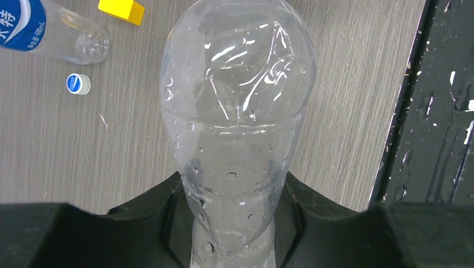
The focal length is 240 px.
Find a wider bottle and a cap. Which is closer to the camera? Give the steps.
Wider bottle: at (43, 30), depth ≈ 25.0 cm
Cap: at (77, 83), depth ≈ 34.6 cm
Comparison: 25.0 < 34.6
Closer: wider bottle
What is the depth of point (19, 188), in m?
0.42
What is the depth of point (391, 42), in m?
0.25
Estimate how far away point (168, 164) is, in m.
0.34
